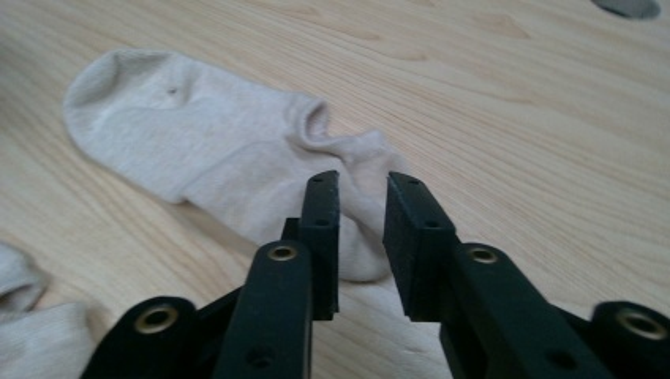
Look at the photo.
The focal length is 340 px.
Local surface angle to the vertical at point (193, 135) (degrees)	87 degrees
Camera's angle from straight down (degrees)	32 degrees
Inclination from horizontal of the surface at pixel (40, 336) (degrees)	32 degrees
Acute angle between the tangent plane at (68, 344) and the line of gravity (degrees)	35 degrees
